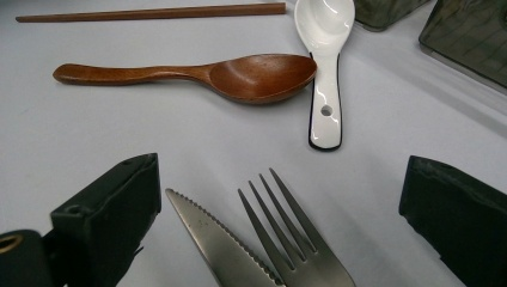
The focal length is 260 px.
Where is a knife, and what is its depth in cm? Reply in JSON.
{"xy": [239, 270], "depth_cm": 10.5}
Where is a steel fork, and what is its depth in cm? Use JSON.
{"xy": [312, 268], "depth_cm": 10.5}
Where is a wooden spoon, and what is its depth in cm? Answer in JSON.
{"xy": [257, 79], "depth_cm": 15.4}
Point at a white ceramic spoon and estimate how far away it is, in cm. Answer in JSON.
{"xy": [324, 16], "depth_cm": 18.8}
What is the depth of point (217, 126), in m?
0.153
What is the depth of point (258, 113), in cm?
15.6
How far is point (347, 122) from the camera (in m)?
0.147
